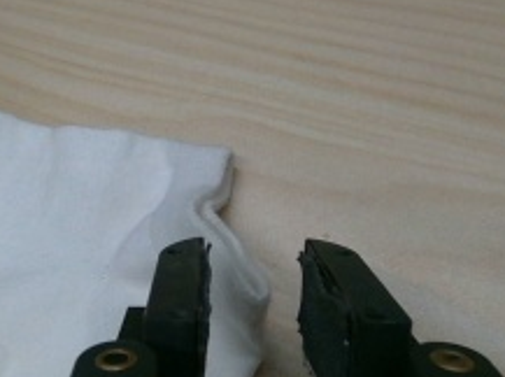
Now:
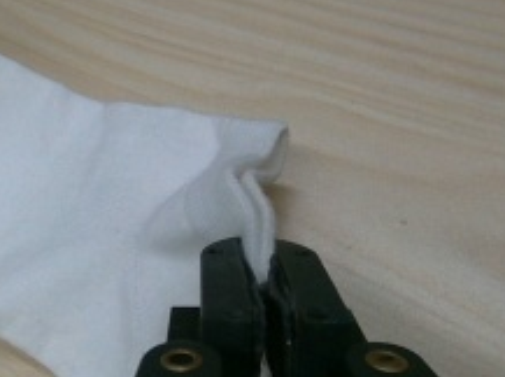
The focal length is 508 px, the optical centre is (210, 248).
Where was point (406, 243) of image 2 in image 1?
hidden
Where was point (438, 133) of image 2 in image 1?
[358, 145]
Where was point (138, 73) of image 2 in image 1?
[65, 99]
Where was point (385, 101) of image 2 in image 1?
[306, 115]
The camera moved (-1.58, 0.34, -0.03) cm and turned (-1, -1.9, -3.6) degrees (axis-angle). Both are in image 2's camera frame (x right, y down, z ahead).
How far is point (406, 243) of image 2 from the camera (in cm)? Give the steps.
Match in image 1: hidden, so can't triangulate
Estimated depth ≈ 13.2 cm
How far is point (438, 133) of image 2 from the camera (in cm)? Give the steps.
Match in image 1: (358, 145)
Lens distortion: small
With the camera's turn undone = (358, 145) rotated by (1, 1.9, 3.6) degrees = (384, 145)
Parallax in x = 384 − 438 = -54 px
Pixels from centre = 384 − 210 = 174 px
Depth = (focal length × move right − pixels from centre × move ahead) ÷ parallax = (508 × (-1.58) − 174 × (-0.03)) ÷ (-54) = (-802.64 − (-5.22)) ÷ (-54) = -797.42 ÷ (-54) = 14.8 cm
